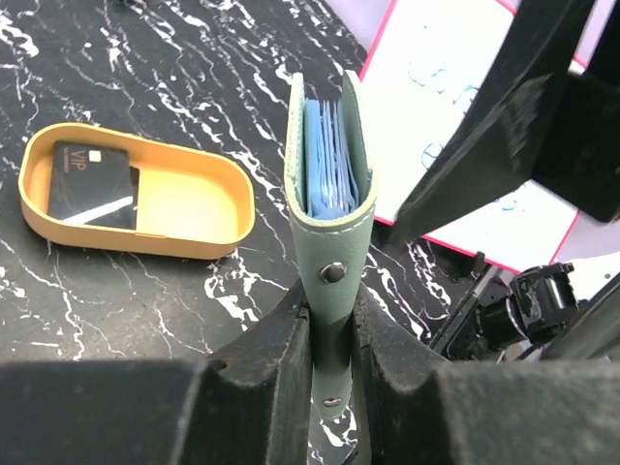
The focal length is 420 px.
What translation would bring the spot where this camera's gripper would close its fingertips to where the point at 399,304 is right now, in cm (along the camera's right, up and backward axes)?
(10.5, -7.1, -36.8)

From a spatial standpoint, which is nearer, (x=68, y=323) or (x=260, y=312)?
(x=68, y=323)

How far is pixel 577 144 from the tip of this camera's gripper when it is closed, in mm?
113

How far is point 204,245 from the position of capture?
382 mm

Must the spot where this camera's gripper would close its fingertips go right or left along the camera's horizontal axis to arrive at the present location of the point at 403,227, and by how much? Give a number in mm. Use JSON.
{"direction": "right", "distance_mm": 26}

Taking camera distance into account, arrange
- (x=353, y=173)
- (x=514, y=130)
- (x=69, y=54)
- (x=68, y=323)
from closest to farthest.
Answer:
(x=353, y=173) → (x=514, y=130) → (x=68, y=323) → (x=69, y=54)

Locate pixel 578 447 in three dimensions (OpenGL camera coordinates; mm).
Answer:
(19, -15, -28)

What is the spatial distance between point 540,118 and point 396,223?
72 mm

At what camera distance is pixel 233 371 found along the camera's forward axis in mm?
72

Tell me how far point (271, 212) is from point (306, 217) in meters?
0.398

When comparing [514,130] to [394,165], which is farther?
[394,165]

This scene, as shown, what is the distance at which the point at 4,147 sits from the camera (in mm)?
376

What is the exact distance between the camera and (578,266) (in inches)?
17.87

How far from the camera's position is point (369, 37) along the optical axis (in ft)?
2.646

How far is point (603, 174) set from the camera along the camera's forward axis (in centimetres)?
15.4

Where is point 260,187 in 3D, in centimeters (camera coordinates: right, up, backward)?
(-5.7, 5.2, -49.6)

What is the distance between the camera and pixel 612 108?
0.145m

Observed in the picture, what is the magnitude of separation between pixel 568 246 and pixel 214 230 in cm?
63.0

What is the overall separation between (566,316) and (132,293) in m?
0.446

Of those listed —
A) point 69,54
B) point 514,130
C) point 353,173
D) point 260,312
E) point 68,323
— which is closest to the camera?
point 353,173

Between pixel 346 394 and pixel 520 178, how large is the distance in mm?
117

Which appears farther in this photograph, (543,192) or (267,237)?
(543,192)

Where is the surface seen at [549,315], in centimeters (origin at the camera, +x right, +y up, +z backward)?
(27.5, -9.5, -45.9)

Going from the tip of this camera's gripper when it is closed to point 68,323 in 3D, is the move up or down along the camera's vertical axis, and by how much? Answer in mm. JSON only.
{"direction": "down", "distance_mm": 51}

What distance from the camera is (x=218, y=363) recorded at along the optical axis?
75 mm

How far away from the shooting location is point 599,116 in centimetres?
14.9

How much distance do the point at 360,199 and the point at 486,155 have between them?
75mm
